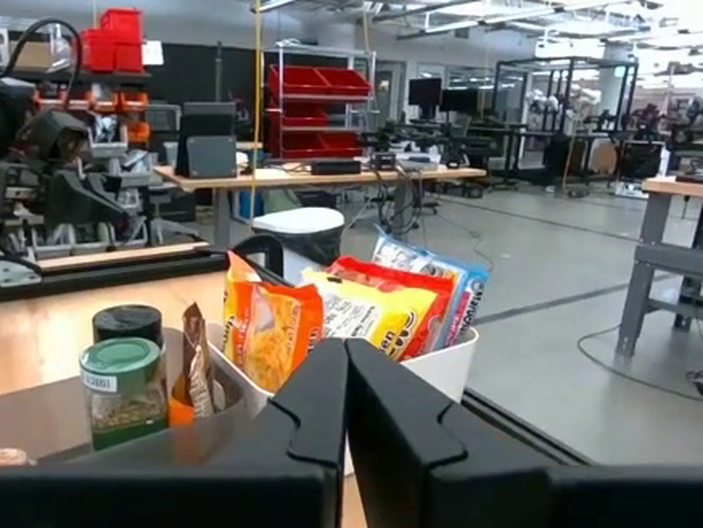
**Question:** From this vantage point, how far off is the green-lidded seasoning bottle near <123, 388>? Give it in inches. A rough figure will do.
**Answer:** 11 in.

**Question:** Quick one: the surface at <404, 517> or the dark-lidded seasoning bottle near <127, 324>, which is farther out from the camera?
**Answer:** The dark-lidded seasoning bottle near <127, 324>.

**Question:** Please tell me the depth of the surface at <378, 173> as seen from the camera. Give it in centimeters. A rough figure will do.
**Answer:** 299 cm.

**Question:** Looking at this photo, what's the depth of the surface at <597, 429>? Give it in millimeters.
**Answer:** 2015 mm.

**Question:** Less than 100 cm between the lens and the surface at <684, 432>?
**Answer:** No.

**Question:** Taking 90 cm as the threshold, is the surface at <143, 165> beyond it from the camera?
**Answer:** Yes.

